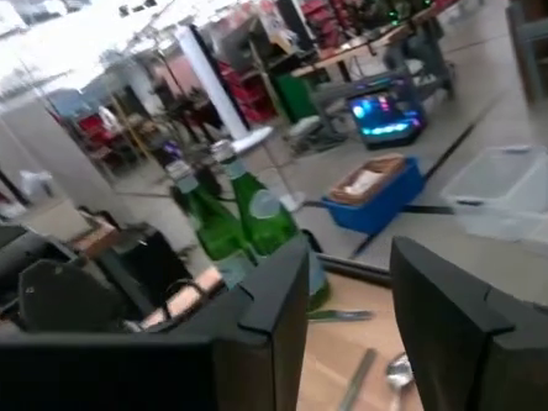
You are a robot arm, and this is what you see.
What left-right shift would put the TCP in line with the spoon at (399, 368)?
8.9 cm right.

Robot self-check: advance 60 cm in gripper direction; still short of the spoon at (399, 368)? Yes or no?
no

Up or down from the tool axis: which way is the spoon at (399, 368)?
Down.

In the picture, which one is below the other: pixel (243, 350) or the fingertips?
Pixel (243, 350).

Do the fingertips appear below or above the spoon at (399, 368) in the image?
Above.

